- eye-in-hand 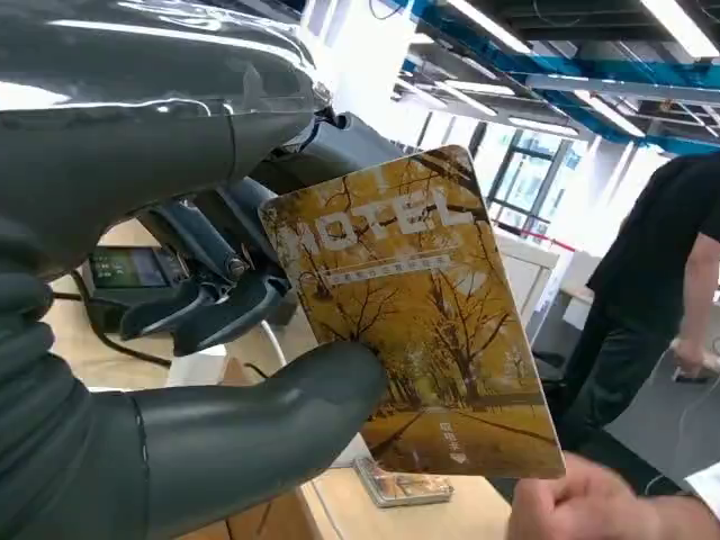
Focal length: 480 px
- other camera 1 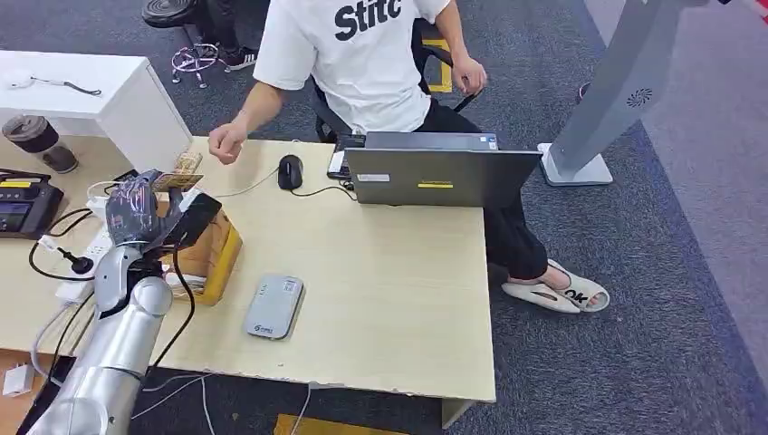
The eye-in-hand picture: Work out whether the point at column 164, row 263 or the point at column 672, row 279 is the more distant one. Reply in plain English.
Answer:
the point at column 672, row 279
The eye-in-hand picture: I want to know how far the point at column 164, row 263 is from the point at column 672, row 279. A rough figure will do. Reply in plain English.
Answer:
The distance is about 1.6 m.
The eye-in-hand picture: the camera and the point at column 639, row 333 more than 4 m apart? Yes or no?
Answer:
no
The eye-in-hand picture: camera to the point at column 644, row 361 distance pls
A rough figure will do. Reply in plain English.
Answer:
Maybe 1.7 m.
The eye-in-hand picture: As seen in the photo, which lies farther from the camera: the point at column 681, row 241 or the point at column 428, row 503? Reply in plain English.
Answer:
That would be the point at column 681, row 241.
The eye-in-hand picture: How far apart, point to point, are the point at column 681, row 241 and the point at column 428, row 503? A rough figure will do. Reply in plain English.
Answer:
1.6 m
